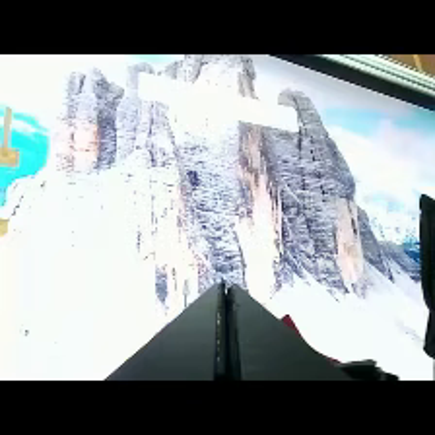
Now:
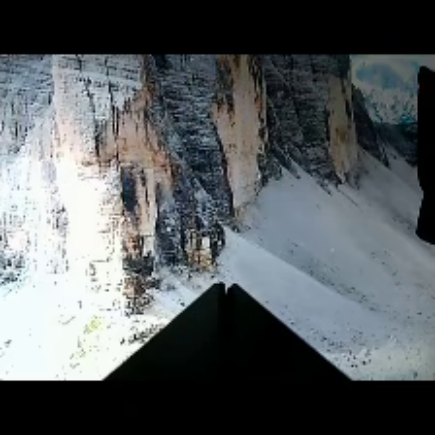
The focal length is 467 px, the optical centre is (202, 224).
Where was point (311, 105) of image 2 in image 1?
[321, 222]
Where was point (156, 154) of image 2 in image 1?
[185, 254]
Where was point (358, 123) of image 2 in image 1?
[363, 239]
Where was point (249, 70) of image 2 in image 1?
[266, 190]
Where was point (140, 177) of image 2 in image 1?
[172, 273]
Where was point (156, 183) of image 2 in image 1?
[184, 279]
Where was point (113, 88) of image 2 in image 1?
[154, 198]
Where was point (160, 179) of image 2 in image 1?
[187, 276]
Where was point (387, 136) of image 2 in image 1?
[391, 253]
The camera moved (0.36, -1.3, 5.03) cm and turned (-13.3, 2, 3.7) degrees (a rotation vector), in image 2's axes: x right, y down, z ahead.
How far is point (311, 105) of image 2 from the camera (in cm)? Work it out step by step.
Match in image 1: (321, 222)
Lens distortion: small
Without the rotation = (321, 222) rotated by (13.3, -2, -3.7) degrees = (303, 105)
Parallax in x = 303 − 311 = -8 px, too small to triangulate
Estimated depth ≈ 42.7 cm
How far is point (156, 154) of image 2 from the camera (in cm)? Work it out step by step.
Match in image 1: (185, 254)
Lens distortion: small
Without the rotation = (185, 254) rotated by (13.3, -2, -3.7) degrees = (167, 146)
Parallax in x = 167 − 156 = 11 px
Pixels from centre = 167 − 202 = -35 px
Depth = (focal length × move right − pixels from centre × move ahead) ÷ parallax = (467 × 0.36 − (-35) × 5.03) ÷ 11 = (168.12 − (-176.05)) ÷ 11 = 344.17 ÷ 11 = 31.3 cm
